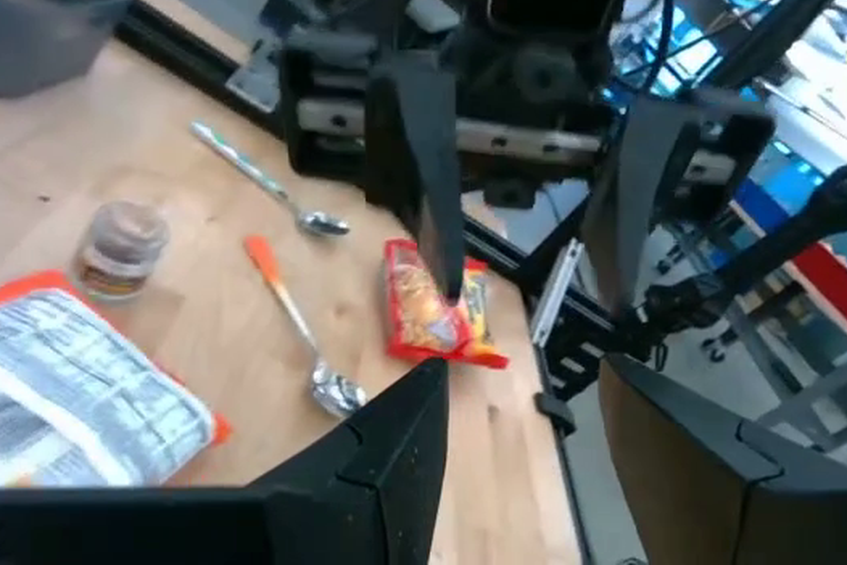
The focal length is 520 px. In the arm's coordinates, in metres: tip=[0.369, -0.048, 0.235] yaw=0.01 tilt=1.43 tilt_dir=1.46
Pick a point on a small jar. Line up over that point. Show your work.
Small jar: at (126, 235)
Spot straight below the gripper: below the picture
Offset right in the picture ~ -0.129 m
Offset up in the picture ~ 0.185 m
Picture right, in the arm's axes = (cos(yaw), sin(yaw)) = (cos(0.01), sin(0.01)) = (1.000, 0.010)
Picture up, in the arm's axes = (-sin(yaw), cos(yaw)) = (-0.010, 1.000)
Move = offset right * picture right + offset up * picture up = -0.129 * (1.000, 0.010) + 0.185 * (-0.010, 1.000) = (-0.131, 0.184) m
New position = tip + move = (0.369, -0.048) + (-0.131, 0.184) = (0.238, 0.136) m
Distance to move = sqrt((-0.131)**2 + 0.184**2) = 0.226 m
Lined up to begin with (within 0.02 m)? 0.226 >= 0.02, so no
